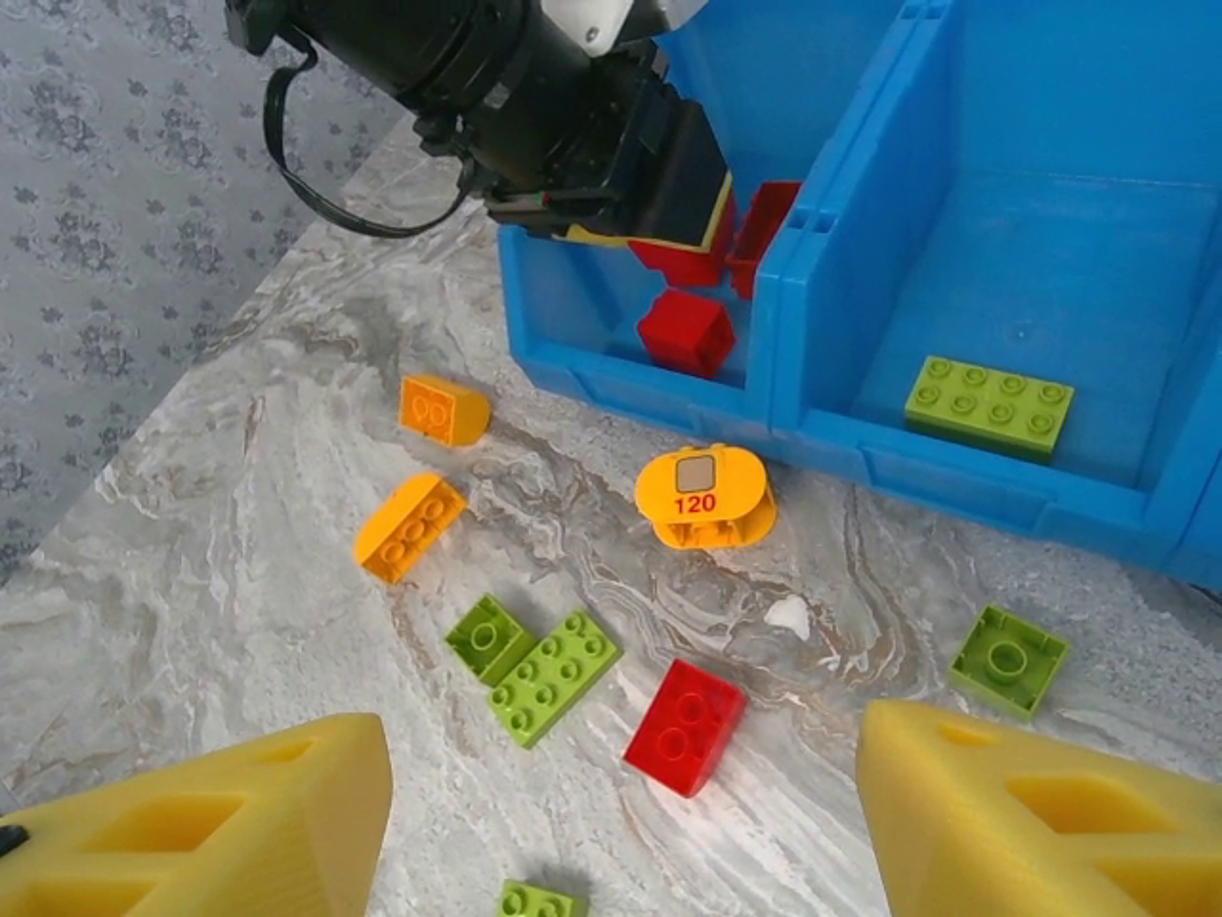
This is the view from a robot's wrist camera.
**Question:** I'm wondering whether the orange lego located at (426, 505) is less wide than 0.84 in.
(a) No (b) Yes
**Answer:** (a) No

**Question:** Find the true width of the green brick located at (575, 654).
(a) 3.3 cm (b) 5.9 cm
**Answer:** (a) 3.3 cm

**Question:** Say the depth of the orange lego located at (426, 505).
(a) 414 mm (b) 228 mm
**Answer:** (a) 414 mm

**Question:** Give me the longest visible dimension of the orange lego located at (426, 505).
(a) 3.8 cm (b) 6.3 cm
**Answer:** (b) 6.3 cm

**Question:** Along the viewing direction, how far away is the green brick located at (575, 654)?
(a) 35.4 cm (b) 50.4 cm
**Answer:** (a) 35.4 cm

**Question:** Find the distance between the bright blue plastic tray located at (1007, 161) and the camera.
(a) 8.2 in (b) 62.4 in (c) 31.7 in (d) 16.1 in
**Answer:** (d) 16.1 in

